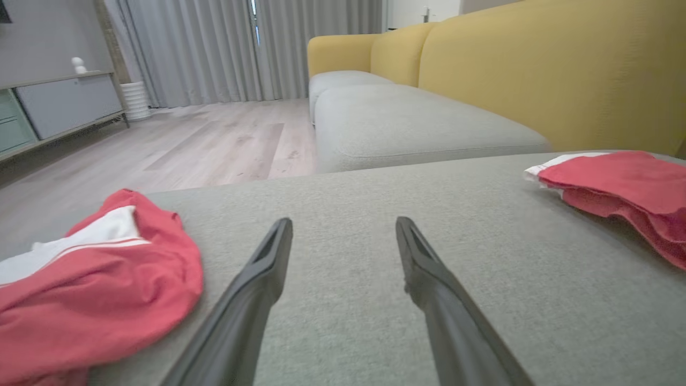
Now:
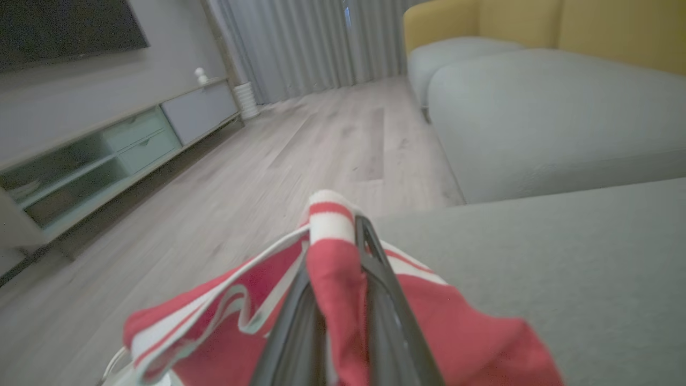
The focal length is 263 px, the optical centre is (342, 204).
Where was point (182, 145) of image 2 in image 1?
[40, 138]
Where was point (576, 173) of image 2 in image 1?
[376, 163]
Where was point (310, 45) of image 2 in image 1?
[217, 55]
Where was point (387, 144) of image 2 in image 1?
[277, 154]
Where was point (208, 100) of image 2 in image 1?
[83, 92]
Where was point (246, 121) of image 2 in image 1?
[133, 122]
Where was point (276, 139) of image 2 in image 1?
[163, 142]
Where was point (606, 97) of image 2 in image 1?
[416, 115]
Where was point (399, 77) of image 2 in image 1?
[304, 99]
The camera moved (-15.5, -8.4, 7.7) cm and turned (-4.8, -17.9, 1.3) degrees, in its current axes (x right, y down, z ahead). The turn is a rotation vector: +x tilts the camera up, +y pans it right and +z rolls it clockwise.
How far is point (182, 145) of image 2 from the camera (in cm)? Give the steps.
Same point in image 1: (40, 138)
Lens distortion: too large to triangulate
Estimated depth ≈ 190.4 cm
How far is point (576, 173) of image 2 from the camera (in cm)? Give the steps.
Same point in image 1: (376, 163)
Lens distortion: too large to triangulate
Estimated depth ≈ 42.6 cm
